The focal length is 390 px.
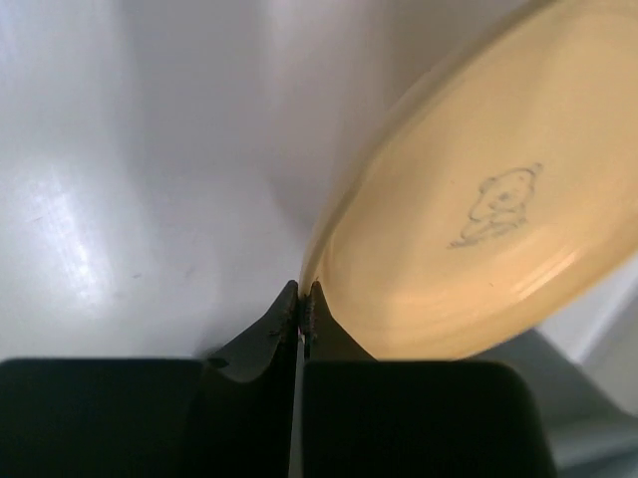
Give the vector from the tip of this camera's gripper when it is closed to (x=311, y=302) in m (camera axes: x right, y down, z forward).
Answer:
(0.004, 0.001, -0.031)

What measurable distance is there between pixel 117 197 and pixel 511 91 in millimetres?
200

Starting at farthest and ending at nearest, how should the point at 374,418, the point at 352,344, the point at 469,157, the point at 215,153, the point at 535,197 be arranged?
the point at 215,153
the point at 535,197
the point at 469,157
the point at 352,344
the point at 374,418

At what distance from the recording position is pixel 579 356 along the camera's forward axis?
0.477 meters

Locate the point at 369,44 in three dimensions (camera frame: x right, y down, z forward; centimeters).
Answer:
(2.6, -10.1, 19.9)

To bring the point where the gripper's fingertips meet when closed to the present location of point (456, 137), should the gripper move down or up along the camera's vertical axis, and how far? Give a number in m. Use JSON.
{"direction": "up", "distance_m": 0.053}

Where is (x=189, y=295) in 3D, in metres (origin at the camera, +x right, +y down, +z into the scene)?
(-0.090, 0.037, 0.274)

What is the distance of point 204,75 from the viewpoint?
191 millimetres

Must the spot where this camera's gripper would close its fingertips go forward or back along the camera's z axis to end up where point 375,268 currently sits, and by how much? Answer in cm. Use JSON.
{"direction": "forward", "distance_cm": 2.2}

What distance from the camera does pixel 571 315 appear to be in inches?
16.36

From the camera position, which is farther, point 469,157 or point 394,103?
point 394,103

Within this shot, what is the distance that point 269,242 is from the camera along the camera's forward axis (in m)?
0.261

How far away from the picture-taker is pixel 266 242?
0.854 feet

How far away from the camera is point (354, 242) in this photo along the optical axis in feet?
0.508

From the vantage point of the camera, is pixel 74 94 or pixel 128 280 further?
pixel 128 280

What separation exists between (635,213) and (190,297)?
0.266m

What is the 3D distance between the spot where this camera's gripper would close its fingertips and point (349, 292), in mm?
32

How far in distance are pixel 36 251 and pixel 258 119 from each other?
0.153m

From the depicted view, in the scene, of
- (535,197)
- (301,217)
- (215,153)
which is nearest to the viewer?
(535,197)

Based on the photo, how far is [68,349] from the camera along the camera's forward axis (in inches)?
11.03

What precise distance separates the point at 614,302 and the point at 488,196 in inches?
14.36

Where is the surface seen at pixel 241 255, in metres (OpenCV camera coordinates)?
(-0.052, 0.009, 0.263)

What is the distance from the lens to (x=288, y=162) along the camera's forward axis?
0.748ft

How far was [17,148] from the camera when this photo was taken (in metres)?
0.192

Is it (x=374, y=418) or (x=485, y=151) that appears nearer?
(x=374, y=418)

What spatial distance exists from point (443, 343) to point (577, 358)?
14.42 inches

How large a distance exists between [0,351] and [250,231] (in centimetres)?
19.5
